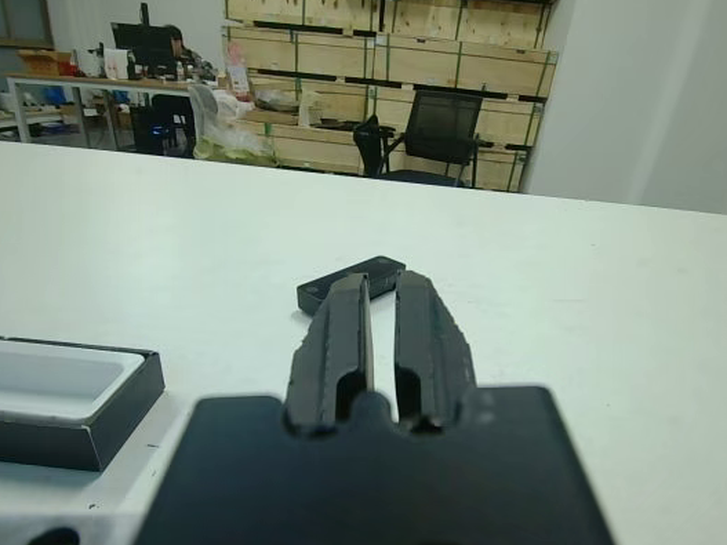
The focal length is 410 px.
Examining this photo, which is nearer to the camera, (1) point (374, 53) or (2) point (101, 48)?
(1) point (374, 53)

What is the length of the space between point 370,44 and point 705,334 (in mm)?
2823

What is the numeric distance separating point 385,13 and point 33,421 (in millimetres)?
3123

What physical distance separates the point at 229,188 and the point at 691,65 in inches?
105.55

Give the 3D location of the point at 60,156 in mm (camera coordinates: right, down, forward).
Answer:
(-451, -172, 640)

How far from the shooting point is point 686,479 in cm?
16.1

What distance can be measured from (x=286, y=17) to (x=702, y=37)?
2395 millimetres

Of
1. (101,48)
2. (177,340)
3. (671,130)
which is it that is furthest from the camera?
(101,48)

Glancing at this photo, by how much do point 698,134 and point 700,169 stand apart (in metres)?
0.194

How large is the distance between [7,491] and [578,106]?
9.142 feet

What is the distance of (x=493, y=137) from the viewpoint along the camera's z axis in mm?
2589

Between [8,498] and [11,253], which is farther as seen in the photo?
[11,253]

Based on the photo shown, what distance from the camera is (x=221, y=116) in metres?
2.478

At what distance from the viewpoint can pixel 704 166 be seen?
2.279 metres

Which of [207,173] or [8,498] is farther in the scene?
[207,173]

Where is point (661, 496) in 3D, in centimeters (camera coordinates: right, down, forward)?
(12.0, 9.0, 15.3)

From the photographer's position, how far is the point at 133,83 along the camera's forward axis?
3.317 m

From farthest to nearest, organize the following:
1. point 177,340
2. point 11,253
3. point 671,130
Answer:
point 671,130
point 11,253
point 177,340

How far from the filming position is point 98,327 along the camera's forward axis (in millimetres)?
236

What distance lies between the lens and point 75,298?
10.35 inches

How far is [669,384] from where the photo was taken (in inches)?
8.68

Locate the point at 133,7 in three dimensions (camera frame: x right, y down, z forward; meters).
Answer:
(-2.703, -3.108, 5.104)

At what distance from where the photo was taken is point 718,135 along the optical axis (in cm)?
220.9
